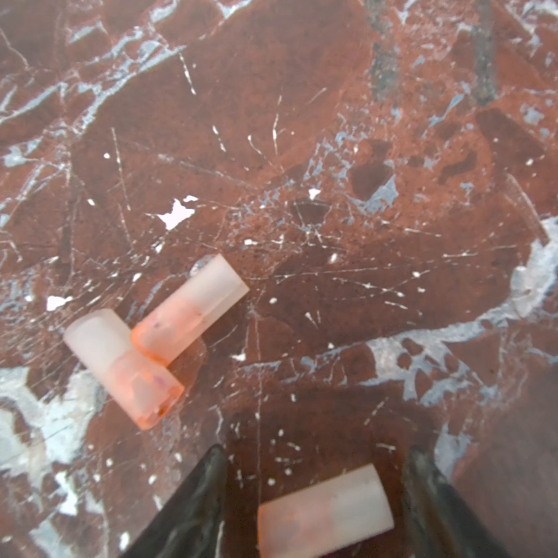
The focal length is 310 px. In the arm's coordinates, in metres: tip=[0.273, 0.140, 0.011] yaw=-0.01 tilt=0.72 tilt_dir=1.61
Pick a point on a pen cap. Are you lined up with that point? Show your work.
Pen cap: at (325, 507)
Spot straight below the gripper: (307, 456)
Offset right in the image ≈ 0.005 m
Offset up in the image ≈ -0.013 m
Image right, in the arm's axes = (cos(yaw), sin(yaw)) = (cos(-0.01), sin(-0.01)) = (1.000, -0.010)
Image up, in the arm's axes = (-sin(yaw), cos(yaw)) = (0.010, 1.000)
Move = offset right * image right + offset up * image up = 0.005 * (1.000, -0.010) + (-0.013) * (0.010, 1.000) = (0.005, -0.013) m
Goal = tip + move = (0.273, 0.140) + (0.005, -0.013) = (0.278, 0.127) m
Length of the move = sqrt(0.005^2 + (-0.013)^2) = 0.014 m
Lined up (within 0.02 m)? 0.014 < 0.02, so yes
